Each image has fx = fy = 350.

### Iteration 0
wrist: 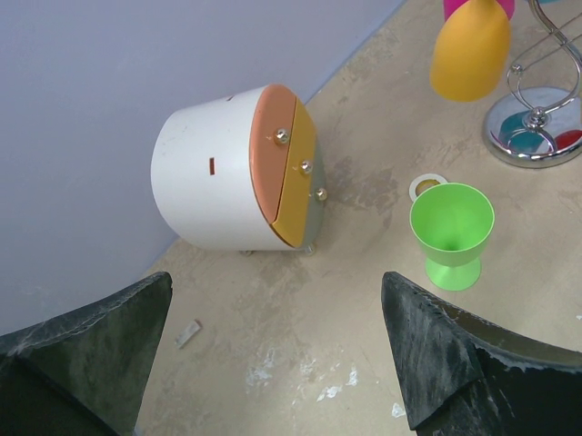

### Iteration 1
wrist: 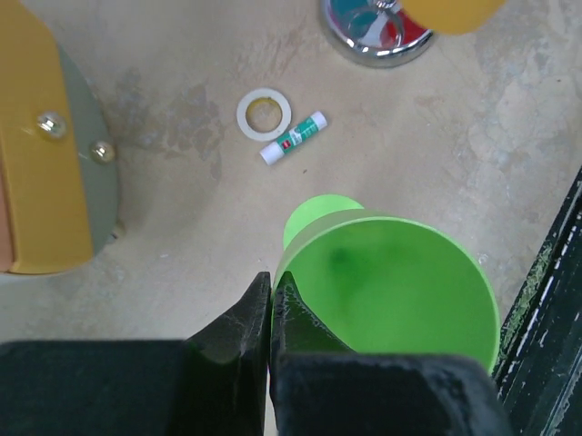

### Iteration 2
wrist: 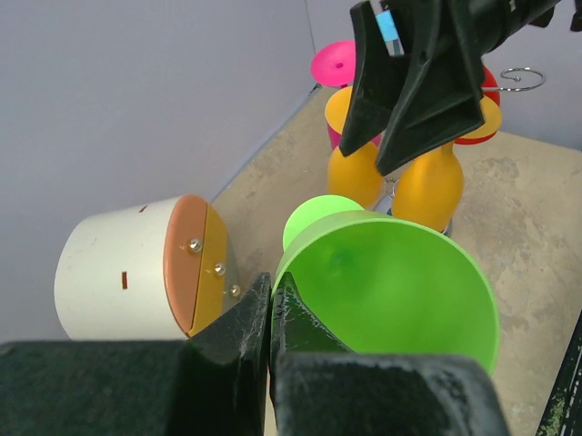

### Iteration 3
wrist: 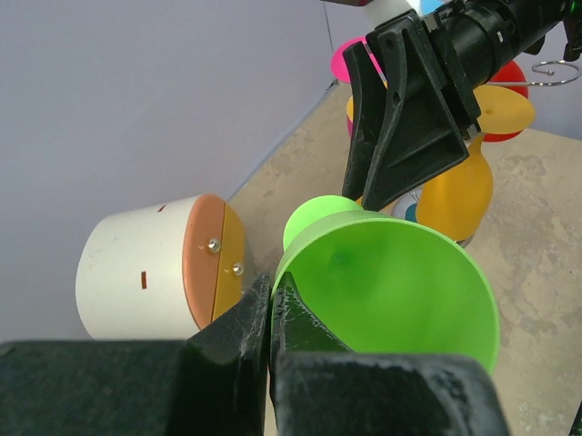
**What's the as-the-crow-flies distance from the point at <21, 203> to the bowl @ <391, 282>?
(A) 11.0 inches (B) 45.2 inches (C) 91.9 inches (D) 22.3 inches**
D

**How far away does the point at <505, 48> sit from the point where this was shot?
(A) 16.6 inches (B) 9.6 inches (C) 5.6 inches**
B

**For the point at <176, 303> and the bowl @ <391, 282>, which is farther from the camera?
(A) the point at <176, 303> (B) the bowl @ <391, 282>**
A

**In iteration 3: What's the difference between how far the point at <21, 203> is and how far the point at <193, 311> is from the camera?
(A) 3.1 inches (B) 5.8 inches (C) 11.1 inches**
A

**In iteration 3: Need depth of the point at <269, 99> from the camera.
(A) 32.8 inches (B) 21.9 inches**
A

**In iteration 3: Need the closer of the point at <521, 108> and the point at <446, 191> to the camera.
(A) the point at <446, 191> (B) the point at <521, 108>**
B

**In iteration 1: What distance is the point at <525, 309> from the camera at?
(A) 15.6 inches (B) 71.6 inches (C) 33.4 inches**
A

